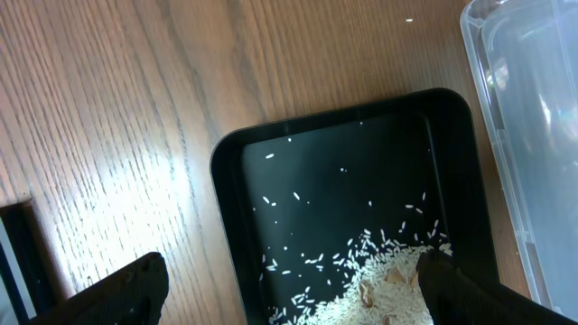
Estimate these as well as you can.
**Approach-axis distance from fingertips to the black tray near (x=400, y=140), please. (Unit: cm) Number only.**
15.8

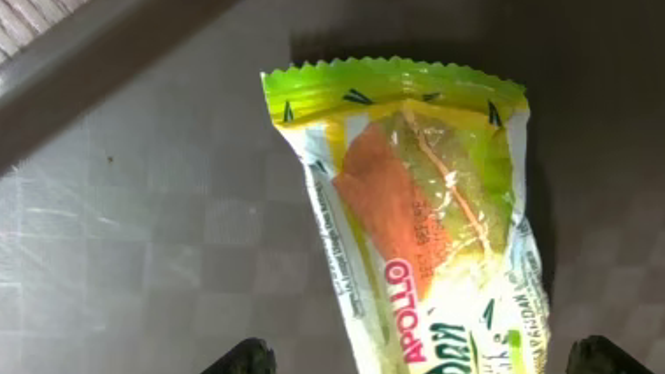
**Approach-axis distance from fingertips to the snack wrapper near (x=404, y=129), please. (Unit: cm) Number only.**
3.8

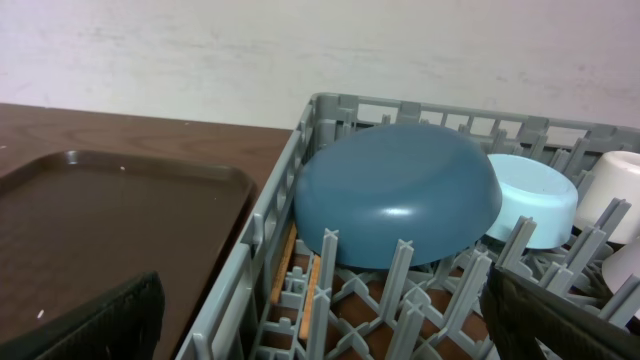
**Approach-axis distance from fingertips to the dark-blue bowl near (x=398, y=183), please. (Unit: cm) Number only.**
16.3

